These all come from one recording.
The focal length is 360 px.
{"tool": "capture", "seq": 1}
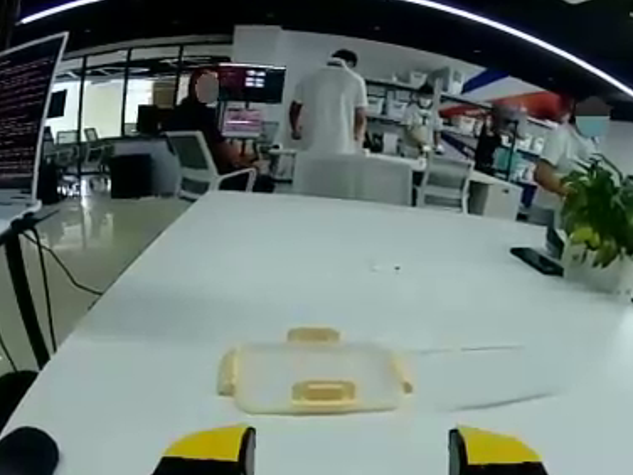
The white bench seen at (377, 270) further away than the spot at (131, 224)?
no
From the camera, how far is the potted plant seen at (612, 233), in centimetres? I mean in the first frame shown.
63.0
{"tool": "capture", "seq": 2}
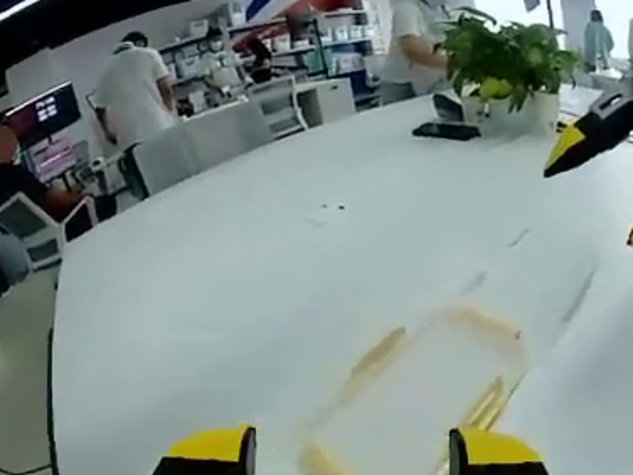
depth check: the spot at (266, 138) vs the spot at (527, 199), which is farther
spot at (266, 138)
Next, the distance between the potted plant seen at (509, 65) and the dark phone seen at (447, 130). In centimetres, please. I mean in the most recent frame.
23.7
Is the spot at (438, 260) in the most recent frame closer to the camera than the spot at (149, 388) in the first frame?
no
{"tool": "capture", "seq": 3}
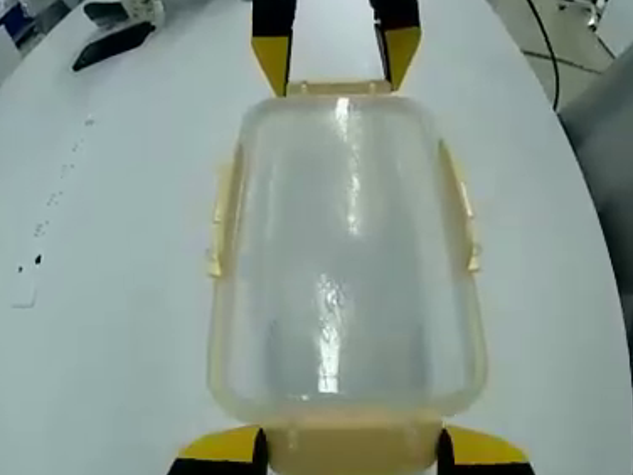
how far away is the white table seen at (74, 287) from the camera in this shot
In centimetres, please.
28.8
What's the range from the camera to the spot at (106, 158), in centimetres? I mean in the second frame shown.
238.7
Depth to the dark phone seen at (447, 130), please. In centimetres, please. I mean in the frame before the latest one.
82.4
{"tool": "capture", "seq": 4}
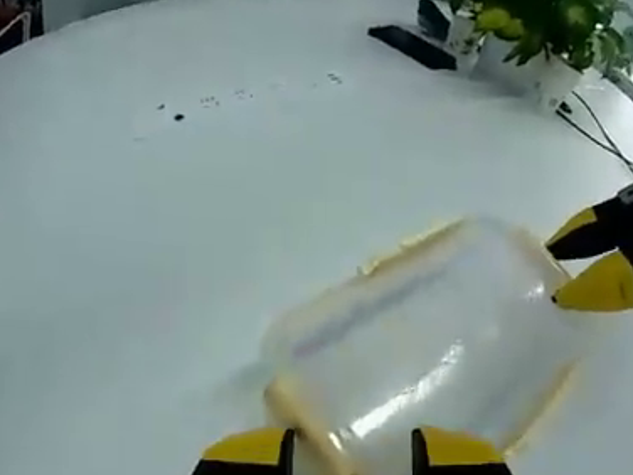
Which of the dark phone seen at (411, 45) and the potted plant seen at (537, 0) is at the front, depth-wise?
potted plant
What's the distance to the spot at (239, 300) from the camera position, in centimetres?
22.4
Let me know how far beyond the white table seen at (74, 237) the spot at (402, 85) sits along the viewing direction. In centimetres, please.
22.7
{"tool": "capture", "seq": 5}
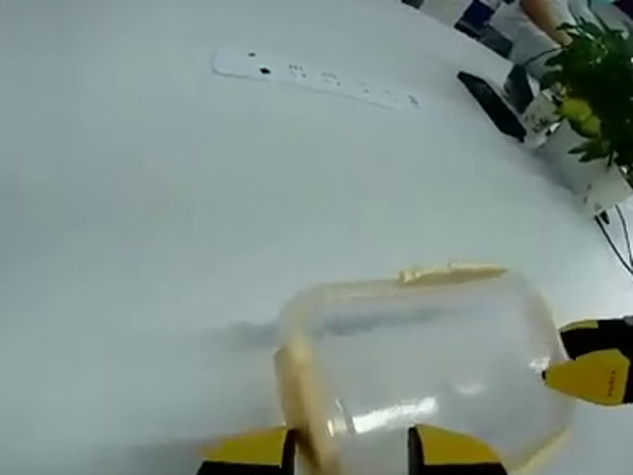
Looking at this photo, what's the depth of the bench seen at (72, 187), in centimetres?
19.5
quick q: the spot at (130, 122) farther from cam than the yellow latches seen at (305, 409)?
yes
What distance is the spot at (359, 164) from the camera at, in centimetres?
31.2
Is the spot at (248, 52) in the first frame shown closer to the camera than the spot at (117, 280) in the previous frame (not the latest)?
no
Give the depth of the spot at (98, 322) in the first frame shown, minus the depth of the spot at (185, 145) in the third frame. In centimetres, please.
5.6
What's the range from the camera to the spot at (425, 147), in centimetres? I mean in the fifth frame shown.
37.8
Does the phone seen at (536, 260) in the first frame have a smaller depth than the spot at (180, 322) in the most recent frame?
no
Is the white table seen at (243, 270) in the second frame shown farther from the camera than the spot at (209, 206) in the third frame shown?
yes
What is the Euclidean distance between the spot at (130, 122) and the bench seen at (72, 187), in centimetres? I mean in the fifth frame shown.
7.4
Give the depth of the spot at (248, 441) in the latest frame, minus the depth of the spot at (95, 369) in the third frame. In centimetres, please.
-15.2
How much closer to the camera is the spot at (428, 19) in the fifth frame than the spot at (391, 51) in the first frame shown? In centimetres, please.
467.4
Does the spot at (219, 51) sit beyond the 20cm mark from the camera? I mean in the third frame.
yes
